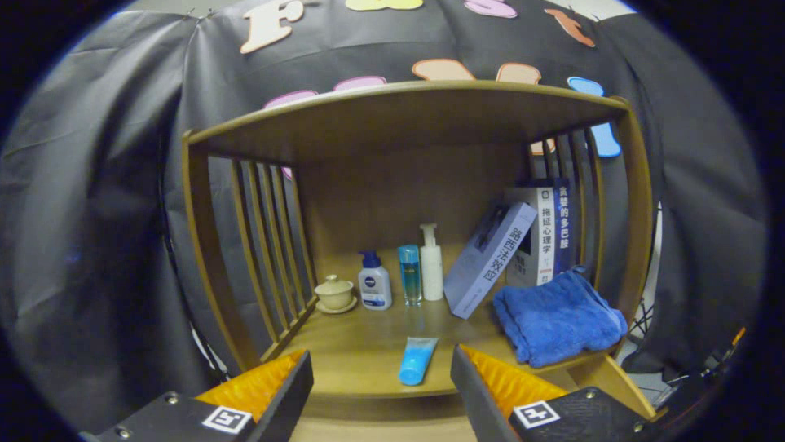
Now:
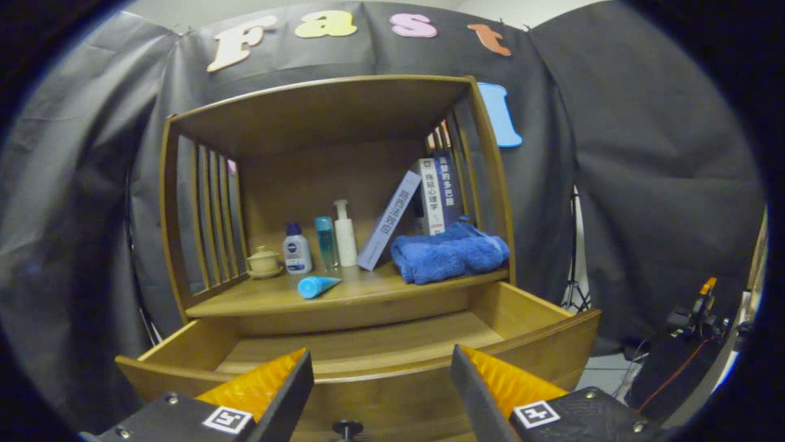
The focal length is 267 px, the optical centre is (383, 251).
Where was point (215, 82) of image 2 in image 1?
[253, 66]
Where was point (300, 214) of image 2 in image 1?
[376, 231]
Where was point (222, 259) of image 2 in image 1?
[285, 291]
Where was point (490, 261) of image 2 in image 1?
[608, 344]
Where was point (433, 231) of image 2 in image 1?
[540, 277]
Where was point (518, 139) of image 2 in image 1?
[616, 149]
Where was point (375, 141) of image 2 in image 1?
[468, 144]
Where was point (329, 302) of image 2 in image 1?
[436, 392]
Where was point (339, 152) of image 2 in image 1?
[424, 157]
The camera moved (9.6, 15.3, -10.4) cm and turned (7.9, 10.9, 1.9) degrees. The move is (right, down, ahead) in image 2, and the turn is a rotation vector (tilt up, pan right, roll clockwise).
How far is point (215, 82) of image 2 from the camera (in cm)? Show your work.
Match in image 1: (253, 66)
Lens distortion: too large to triangulate
Depth by eye ≈ 60.8 cm
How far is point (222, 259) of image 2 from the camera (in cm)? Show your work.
Match in image 1: (285, 291)
Lens distortion: too large to triangulate
Depth by eye ≈ 52.7 cm
